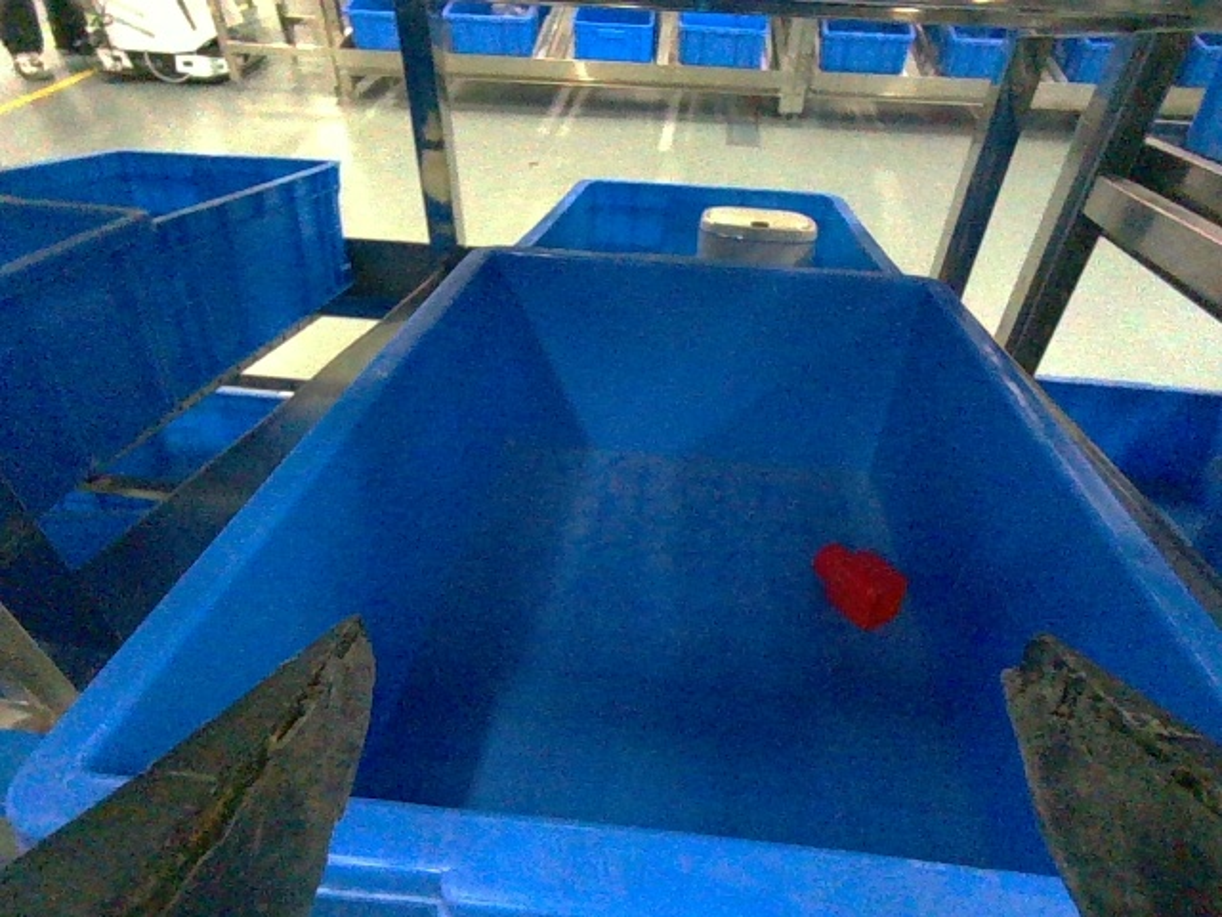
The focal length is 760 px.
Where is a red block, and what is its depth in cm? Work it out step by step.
Pixel: (863, 583)
Endpoints: (819, 550), (896, 613)
Span in pixels = sqrt((896 - 819)^2 + (613 - 550)^2) = 99 px
Physical span ≈ 6.4 cm
Distance = focal length * physical span / span in pixels = 760 * 6.4 / 99 = 49.1 cm
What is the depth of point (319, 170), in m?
0.95
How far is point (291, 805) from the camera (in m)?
0.08
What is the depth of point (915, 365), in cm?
57.2
